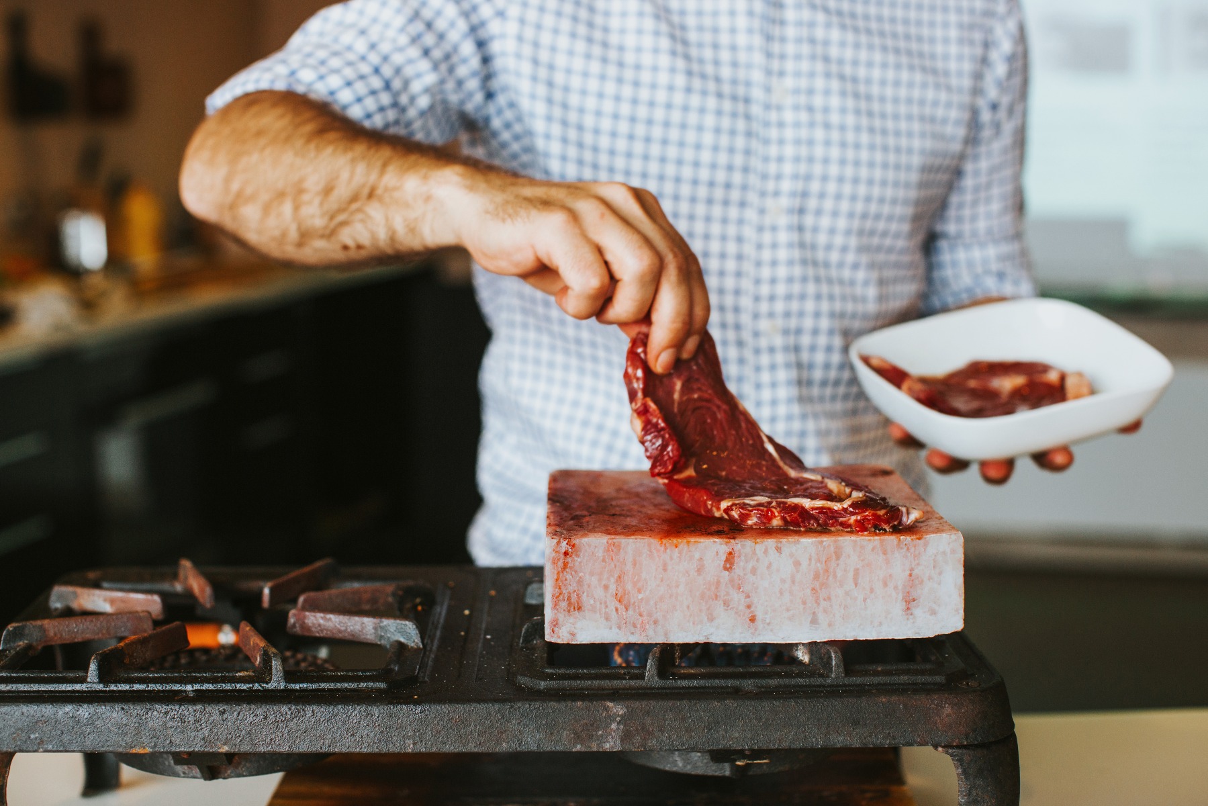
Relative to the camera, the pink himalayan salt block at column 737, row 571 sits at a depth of 75.7cm.
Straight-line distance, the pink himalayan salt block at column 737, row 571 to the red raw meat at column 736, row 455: 9.5cm.
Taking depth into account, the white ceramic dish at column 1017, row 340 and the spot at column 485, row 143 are 35.1cm apart.
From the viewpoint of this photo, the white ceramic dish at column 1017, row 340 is 105.1cm away.
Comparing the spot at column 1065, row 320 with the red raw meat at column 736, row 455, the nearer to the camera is the red raw meat at column 736, row 455.
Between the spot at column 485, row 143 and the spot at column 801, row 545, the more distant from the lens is the spot at column 485, row 143.
